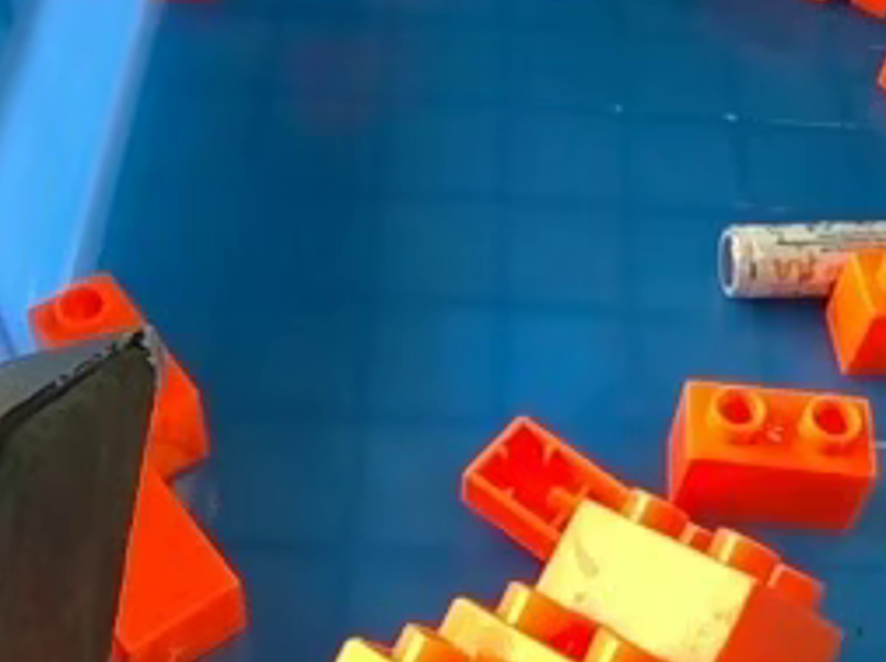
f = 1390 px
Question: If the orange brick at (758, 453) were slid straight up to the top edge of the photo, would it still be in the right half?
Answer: yes

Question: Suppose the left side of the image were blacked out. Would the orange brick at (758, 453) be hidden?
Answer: no

